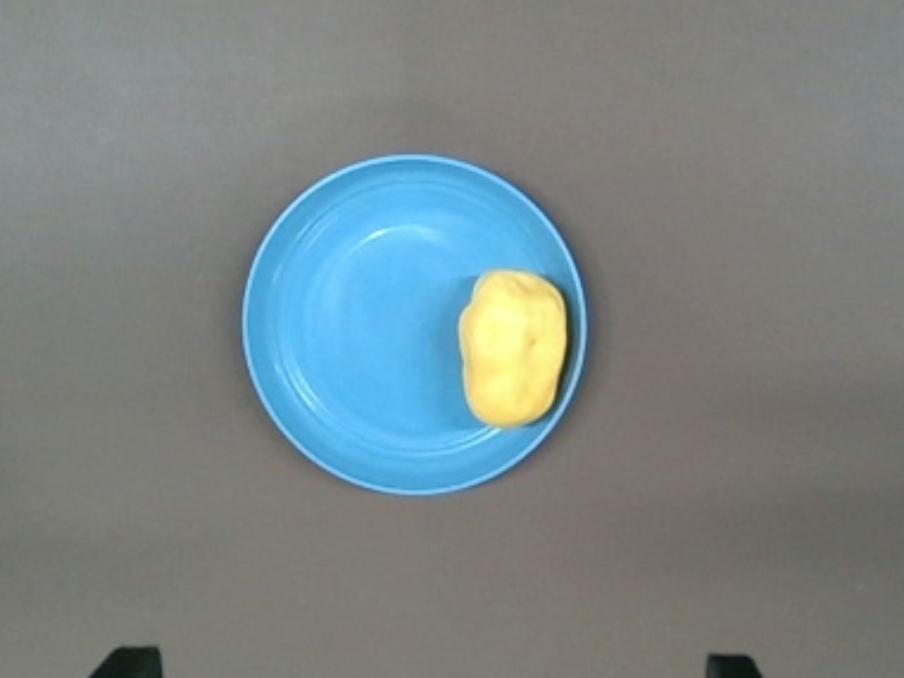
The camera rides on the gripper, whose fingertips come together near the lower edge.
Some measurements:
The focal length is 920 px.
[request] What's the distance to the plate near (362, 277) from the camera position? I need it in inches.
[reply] roughly 21.6 in
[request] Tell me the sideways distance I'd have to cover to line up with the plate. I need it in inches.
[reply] left 2.7 in
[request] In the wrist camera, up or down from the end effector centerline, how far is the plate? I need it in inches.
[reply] up 2.0 in
